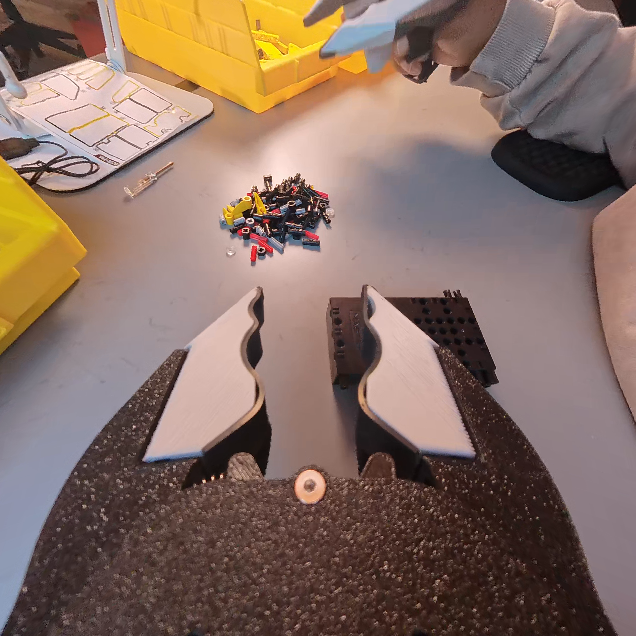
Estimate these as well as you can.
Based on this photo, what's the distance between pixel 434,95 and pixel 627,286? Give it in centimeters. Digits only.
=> 40.2
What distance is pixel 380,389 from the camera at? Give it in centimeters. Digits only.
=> 7.8
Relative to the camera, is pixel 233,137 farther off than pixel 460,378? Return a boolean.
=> true
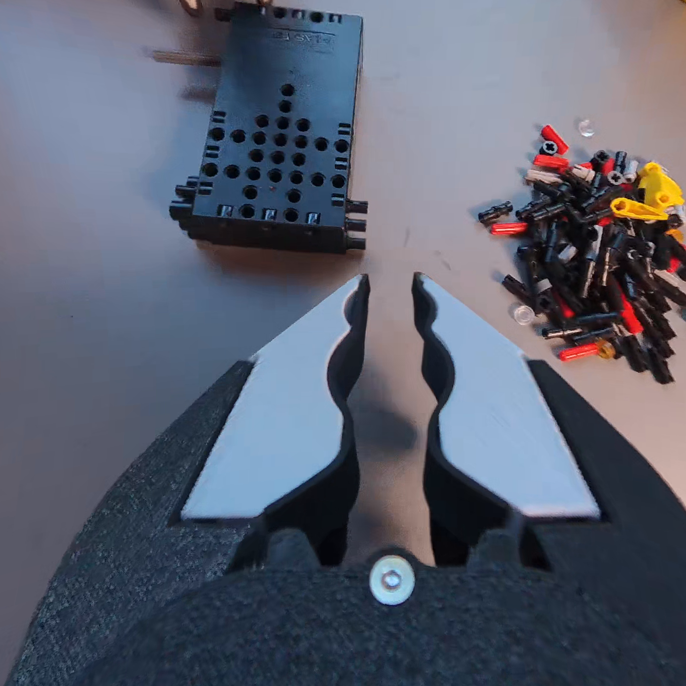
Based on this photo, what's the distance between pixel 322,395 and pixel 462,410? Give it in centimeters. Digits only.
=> 2.9
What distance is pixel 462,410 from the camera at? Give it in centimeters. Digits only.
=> 8.0
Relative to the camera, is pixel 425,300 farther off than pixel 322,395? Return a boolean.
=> true
